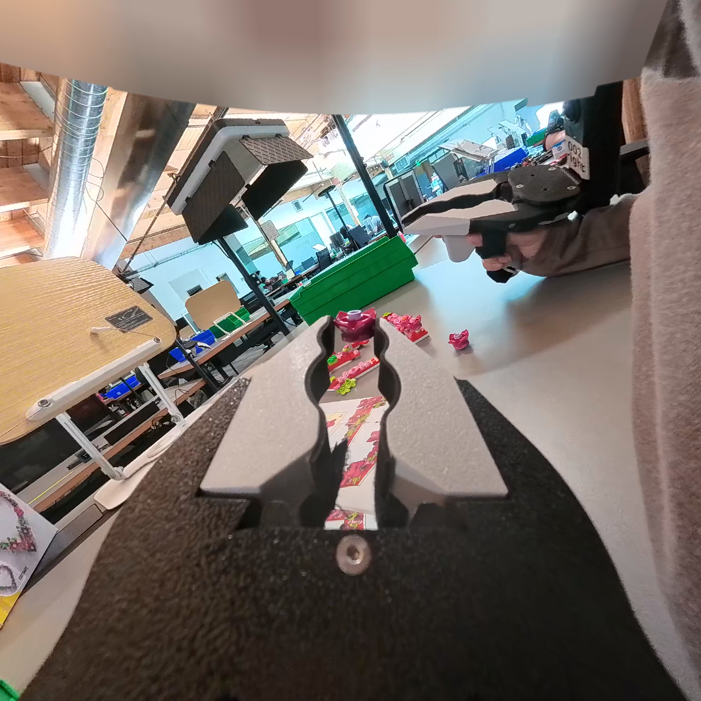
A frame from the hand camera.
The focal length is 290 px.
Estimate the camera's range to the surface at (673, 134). approx. 6.6 centimeters
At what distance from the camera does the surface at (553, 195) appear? approx. 26.6 centimeters
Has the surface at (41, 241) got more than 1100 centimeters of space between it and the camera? no
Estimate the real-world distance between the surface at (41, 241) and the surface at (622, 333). approx. 644.1 centimeters
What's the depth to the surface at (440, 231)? approx. 29.4 centimeters
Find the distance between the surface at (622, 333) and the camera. approx. 20.9 centimeters
